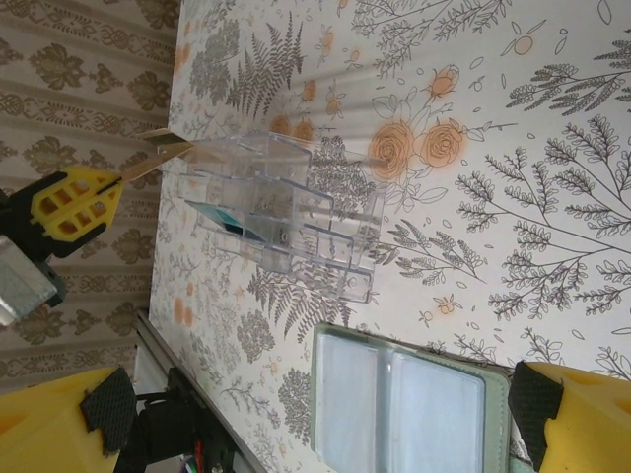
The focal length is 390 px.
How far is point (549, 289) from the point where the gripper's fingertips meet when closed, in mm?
144

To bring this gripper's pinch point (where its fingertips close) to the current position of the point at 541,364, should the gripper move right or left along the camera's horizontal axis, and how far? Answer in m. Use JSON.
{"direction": "right", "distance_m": 0.050}

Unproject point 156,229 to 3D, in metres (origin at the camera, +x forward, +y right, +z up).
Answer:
(0.730, -0.308, 0.013)

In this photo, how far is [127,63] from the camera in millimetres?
650

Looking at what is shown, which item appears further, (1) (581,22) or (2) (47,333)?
(2) (47,333)

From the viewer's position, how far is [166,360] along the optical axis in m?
0.602

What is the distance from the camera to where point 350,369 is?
0.883ft

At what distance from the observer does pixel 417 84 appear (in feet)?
0.820

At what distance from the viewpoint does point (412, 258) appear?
0.815ft

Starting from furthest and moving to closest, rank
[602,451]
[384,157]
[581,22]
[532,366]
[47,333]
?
[47,333]
[384,157]
[581,22]
[532,366]
[602,451]

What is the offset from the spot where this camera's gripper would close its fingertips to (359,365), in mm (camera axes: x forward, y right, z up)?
(171, 27, -53)

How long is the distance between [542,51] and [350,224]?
15.9 cm

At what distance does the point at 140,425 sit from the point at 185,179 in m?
0.323

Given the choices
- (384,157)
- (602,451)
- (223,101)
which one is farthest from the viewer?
(223,101)

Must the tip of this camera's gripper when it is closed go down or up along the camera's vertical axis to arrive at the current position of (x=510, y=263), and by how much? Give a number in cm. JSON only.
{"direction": "up", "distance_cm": 2.1}

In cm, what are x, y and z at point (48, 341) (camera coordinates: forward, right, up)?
(65.3, -46.3, -18.1)

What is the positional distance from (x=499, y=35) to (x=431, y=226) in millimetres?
111

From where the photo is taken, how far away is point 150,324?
67.9cm

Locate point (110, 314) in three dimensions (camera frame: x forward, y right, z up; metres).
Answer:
(0.708, -0.384, -0.146)

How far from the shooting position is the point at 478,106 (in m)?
0.216

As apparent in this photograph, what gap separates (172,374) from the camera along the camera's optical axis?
55.8 cm

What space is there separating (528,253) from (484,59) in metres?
0.111

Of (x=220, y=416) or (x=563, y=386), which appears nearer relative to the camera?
(x=563, y=386)

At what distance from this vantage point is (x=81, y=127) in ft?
2.055

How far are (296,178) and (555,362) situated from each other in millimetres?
241

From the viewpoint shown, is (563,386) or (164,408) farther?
(164,408)

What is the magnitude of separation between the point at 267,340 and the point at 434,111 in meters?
0.258
